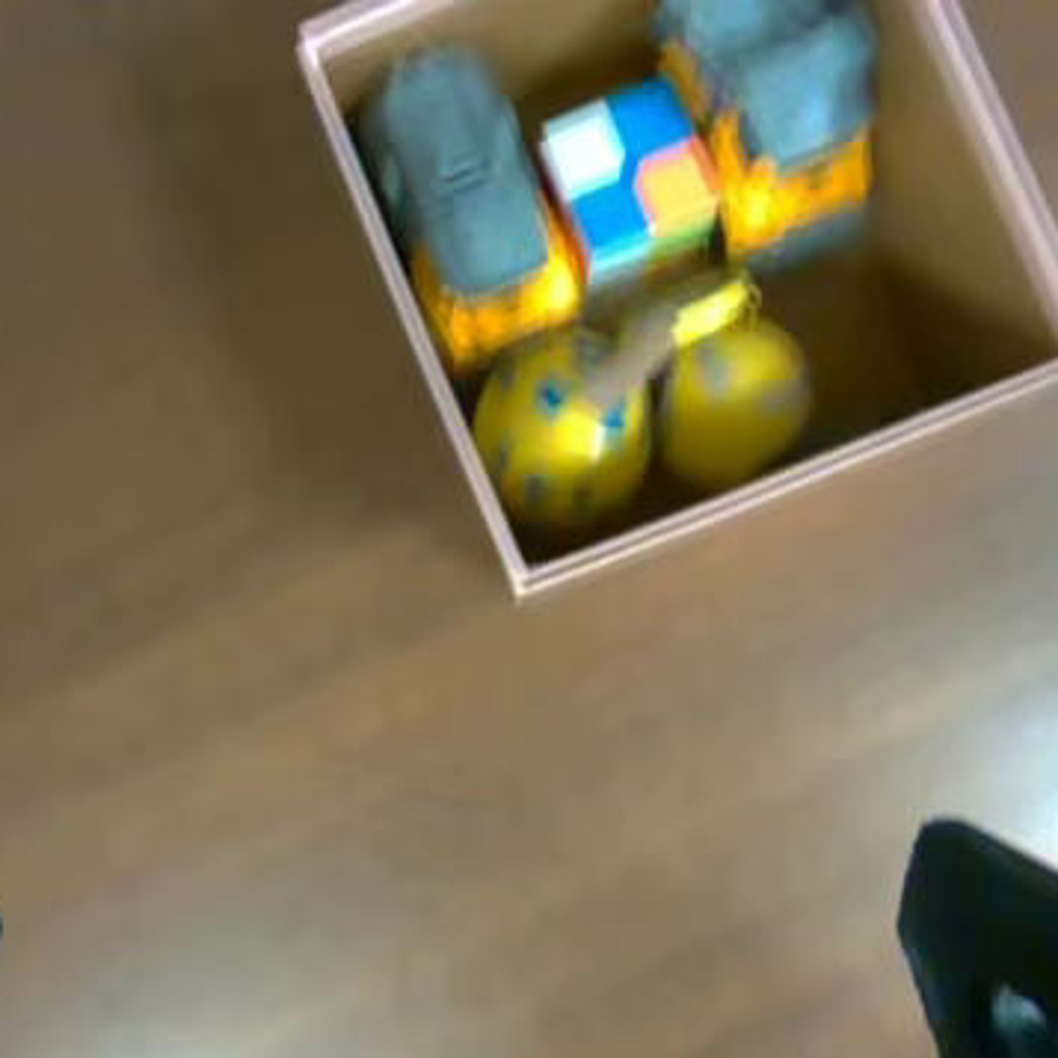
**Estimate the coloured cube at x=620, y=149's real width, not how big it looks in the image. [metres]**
0.054

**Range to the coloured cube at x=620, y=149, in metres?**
0.342

